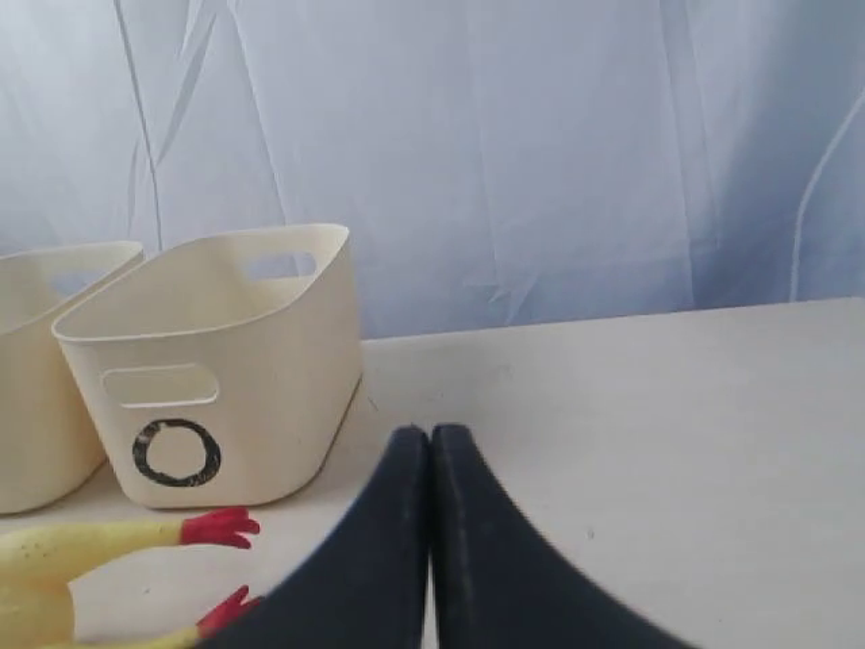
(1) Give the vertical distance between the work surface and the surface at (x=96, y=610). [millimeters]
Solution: 0 millimetres
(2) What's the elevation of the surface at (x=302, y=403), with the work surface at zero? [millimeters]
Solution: 65 millimetres
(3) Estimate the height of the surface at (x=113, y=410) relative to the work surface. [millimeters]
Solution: 86 millimetres
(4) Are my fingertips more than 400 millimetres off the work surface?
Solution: No
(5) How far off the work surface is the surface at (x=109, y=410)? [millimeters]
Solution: 86 millimetres
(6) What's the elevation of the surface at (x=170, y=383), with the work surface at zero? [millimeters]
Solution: 102 millimetres
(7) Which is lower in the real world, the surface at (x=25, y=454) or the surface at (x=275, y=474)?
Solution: The surface at (x=275, y=474)
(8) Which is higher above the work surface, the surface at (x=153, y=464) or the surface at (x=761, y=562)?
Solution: The surface at (x=153, y=464)
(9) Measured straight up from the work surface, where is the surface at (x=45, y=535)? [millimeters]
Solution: 87 millimetres
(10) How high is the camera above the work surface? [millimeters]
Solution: 299 millimetres
